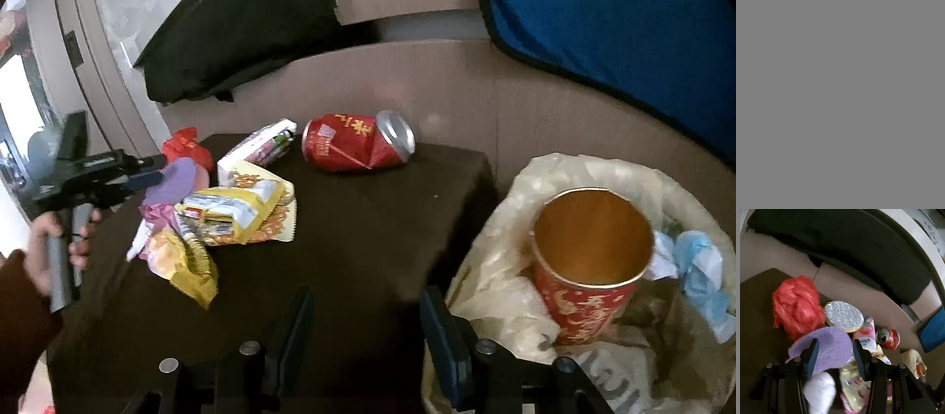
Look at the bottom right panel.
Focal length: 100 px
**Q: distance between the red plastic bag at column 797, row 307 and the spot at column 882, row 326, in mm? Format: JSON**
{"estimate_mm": 307}

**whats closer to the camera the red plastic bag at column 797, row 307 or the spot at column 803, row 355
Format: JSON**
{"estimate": "spot at column 803, row 355"}

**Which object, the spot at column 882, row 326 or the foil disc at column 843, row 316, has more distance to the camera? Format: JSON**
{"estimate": "spot at column 882, row 326"}

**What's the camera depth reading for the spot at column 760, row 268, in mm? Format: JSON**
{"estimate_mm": 245}

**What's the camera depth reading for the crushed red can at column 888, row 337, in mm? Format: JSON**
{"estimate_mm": 257}

